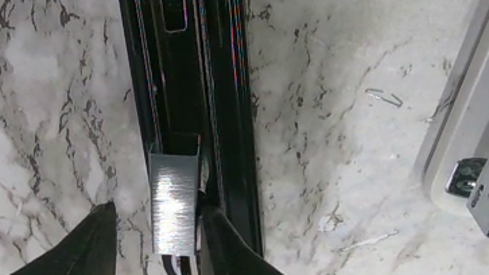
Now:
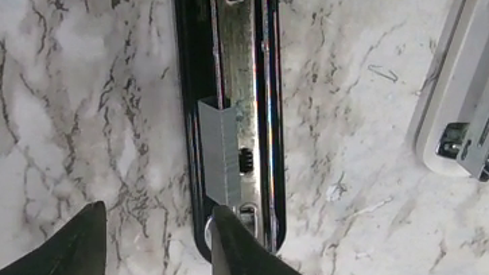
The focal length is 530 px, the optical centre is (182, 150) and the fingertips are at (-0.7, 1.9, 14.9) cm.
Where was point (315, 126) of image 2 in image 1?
[303, 153]
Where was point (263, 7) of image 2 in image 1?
[207, 36]
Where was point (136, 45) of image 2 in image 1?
[92, 65]
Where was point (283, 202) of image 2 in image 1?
[259, 236]
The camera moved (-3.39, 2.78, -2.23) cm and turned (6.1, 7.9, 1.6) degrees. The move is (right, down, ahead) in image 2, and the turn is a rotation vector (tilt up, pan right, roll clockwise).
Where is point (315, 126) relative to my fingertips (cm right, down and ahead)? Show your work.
Match in image 1: (303, 153)
Lens distortion: small
Corrected for the turn = (303, 153) rotated by (-6.1, -7.9, -1.6) degrees = (229, 207)
Disparity in x = 229 − 315 = -86 px
Pixels from centre = 229 − 182 = 47 px
Depth = (focal length × move right − pixels from centre × move ahead) / disparity = (530 × (-3.39) − 47 × (-2.23)) / (-86) = (-1796.7 − (-104.81)) / (-86) = -1691.89 / (-86) = 19.7 cm
Right of the camera = (x − centre x) × depth / focal length = (315 − 182) × 19.7 / 530 = 4.9 cm
Down from the camera = (y − centre y) × depth / focal length = (126 − 150) × 19.7 / 530 = -0.9 cm
Offset = (right, down, depth) − fingertips = (4.9, -0.9, 19.7) − (-0.7, 1.9, 14.9) = (5.6, -2.8, 4.8) cm
Between the fingers? no
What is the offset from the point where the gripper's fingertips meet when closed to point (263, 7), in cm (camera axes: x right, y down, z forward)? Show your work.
Match in image 1: (207, 36)
Lens distortion: small
Corrected for the turn = (207, 36) rotated by (-6.1, -7.9, -1.6) degrees = (132, 94)
Disparity in x = 132 − 263 = -131 px
Pixels from centre = 132 − 182 = -50 px
Depth = (focal length × move right − pixels from centre × move ahead) / disparity = (530 × (-3.39) − (-50) × (-2.23)) / (-131) = (-1796.7 − 111.5) / (-131) = -1908.2 / (-131) = 14.6 cm
Right of the camera = (x − centre x) × depth / focal length = (263 − 182) × 14.6 / 530 = 2.2 cm
Down from the camera = (y − centre y) × depth / focal length = (7 − 150) × 14.6 / 530 = -3.9 cm
Offset = (right, down, depth) − fingertips = (2.2, -3.9, 14.6) − (-0.7, 1.9, 14.9) = (2.9, -5.8, -0.3) cm
Between the fingers? no
